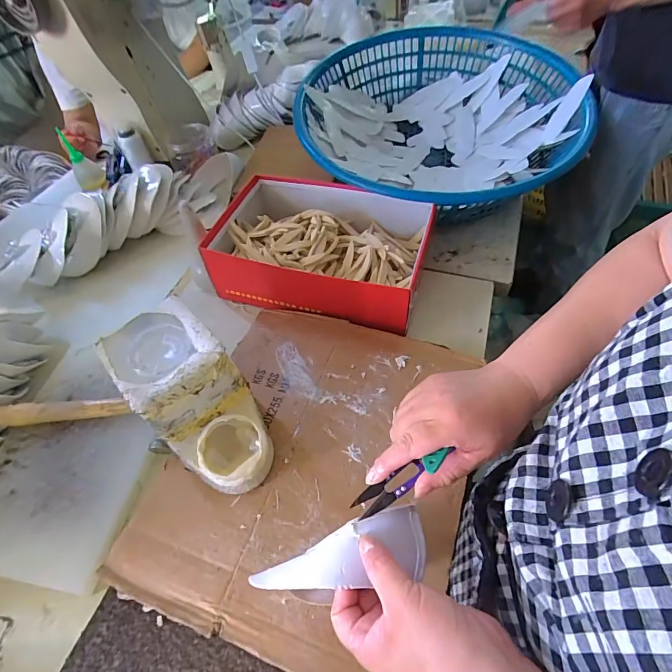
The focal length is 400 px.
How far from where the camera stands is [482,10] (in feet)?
4.992

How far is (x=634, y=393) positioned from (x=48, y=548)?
567mm

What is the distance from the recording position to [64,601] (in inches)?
16.62

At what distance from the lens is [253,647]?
370mm

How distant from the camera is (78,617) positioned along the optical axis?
41.1 cm

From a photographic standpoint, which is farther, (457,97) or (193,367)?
(457,97)

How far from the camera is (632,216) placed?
113.4 centimetres

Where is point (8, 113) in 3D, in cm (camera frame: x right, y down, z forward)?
(-165.5, -112.4, 200.5)

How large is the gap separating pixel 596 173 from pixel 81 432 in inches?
50.18

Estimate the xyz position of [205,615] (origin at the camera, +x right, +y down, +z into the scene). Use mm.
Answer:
(-126, 271, 384)

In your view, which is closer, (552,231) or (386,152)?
(386,152)

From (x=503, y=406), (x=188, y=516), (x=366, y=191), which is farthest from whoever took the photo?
(x=366, y=191)

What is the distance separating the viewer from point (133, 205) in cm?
75.2

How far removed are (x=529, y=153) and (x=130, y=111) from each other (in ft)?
2.761

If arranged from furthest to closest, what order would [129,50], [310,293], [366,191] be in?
[129,50]
[366,191]
[310,293]

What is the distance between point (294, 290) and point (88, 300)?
42.1 centimetres

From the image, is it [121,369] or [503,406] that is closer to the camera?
[503,406]

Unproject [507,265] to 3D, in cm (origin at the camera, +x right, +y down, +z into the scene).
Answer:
(29.6, -12.2, 68.5)

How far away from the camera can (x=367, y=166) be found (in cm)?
78.0

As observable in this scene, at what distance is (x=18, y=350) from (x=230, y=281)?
307 mm

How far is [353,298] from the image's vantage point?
55.1 centimetres

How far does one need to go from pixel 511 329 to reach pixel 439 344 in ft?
2.375

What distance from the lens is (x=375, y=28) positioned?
1.447m
